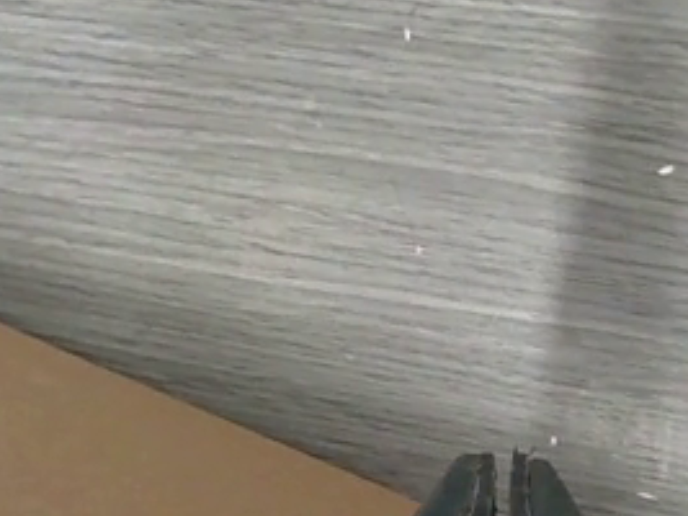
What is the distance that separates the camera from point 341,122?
199 mm

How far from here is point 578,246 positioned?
0.613 ft

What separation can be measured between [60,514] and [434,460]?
7.2 cm

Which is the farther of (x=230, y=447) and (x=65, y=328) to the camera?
(x=65, y=328)

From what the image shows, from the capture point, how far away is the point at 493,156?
19.0 centimetres

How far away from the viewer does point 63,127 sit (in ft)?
0.731

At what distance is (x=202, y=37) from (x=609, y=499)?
0.396ft

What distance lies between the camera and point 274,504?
0.199 m

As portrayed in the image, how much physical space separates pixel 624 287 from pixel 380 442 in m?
0.062

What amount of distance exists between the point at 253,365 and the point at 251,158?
43 millimetres

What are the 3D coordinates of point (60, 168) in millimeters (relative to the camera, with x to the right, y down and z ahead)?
(-58, -18, 225)

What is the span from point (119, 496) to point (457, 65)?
10.0 cm

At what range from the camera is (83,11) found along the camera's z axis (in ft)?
0.705

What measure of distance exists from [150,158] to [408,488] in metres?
0.086

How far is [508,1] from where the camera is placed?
0.599 ft

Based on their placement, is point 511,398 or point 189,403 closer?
point 511,398

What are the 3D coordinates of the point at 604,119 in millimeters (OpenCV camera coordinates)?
(47, -25, 180)

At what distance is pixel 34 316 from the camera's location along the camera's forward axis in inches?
9.32

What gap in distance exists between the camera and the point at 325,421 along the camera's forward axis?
215 millimetres

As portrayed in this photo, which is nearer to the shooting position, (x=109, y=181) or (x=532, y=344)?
(x=532, y=344)

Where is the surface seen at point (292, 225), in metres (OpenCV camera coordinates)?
(-0.010, -0.006, 0.208)
